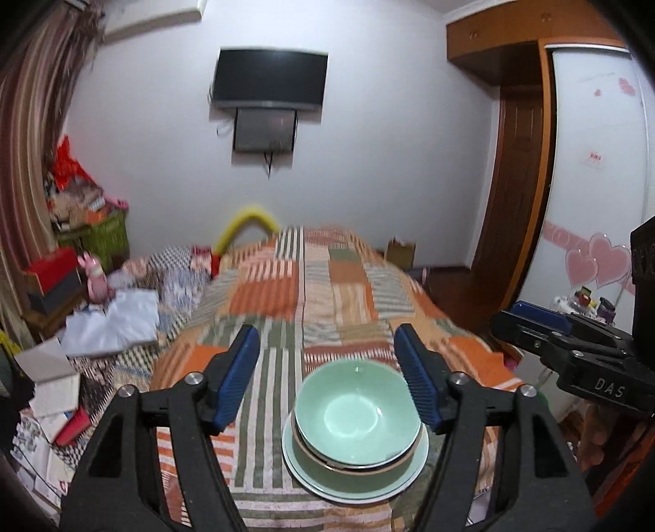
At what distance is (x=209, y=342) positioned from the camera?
0.455 metres

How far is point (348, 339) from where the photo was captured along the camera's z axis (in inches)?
20.00

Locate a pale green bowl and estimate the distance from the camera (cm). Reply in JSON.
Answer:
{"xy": [356, 413], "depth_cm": 28.4}

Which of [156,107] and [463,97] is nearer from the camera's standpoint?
[156,107]

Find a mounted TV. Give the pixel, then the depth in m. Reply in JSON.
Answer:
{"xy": [268, 78], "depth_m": 1.257}

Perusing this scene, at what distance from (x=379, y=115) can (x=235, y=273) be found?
61.22 inches

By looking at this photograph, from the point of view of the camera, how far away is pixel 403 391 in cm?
27.7

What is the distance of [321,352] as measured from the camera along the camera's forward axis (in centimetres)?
46.4

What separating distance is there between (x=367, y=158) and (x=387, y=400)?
1.745 metres

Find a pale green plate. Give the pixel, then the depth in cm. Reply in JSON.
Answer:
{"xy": [303, 467], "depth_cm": 22.8}

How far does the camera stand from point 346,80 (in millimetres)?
1435

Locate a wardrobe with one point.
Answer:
[594,164]

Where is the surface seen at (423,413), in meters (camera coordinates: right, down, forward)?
(0.034, 0.053, 0.074)

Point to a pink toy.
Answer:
(96,278)

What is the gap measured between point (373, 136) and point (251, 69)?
3.247 ft

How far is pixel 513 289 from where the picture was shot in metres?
1.223

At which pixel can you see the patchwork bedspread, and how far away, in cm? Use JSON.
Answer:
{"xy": [287, 295], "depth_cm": 65.2}

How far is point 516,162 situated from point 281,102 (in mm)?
2025

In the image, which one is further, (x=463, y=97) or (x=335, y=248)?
(x=463, y=97)

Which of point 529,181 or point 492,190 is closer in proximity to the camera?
point 529,181

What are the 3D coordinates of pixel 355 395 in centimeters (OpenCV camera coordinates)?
(3.6, 17.7, 30.7)

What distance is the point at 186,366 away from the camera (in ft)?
1.240

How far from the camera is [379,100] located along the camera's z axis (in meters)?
1.550
